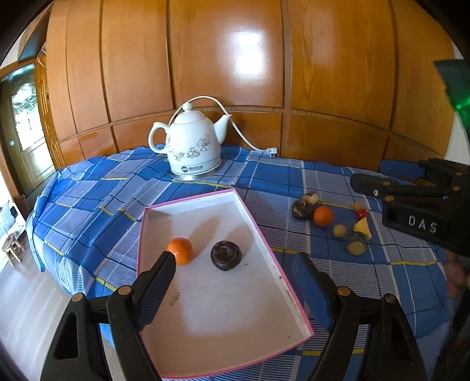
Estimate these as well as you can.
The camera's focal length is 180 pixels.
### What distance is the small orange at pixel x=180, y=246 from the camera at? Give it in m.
It's roughly 0.241 m from the lens.

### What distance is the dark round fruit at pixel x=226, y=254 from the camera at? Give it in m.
It's roughly 0.245 m from the lens.

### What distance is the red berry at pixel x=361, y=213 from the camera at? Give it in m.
It's roughly 0.320 m from the lens.

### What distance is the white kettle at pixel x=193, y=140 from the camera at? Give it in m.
It's roughly 0.410 m from the lens.

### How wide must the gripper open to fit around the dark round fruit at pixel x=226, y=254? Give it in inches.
It measures about 1.6 in.

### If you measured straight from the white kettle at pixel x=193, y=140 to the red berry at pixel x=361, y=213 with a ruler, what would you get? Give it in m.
0.422 m or so.

